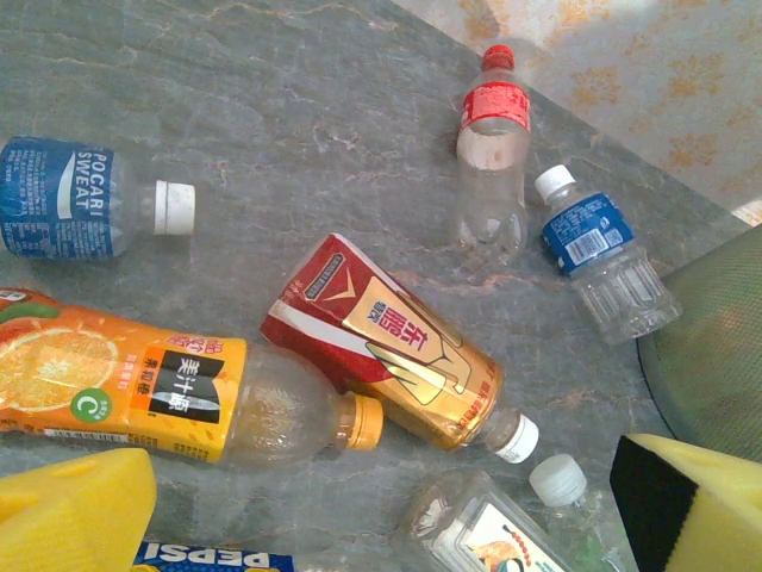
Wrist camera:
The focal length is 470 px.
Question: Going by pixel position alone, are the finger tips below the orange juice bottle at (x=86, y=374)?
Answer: Yes.

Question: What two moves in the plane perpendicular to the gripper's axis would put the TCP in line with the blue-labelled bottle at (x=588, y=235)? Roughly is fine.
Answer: Right: 7 inches, down: 2 inches.

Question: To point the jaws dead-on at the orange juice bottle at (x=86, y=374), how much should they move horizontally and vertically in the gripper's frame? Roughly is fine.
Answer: Left: 5 inches, down: 2 inches.

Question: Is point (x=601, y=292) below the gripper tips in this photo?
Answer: No.

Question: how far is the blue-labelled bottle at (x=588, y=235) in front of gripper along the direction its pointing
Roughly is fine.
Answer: 12 inches.

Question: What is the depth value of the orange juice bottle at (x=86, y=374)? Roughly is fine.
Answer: 8 inches.

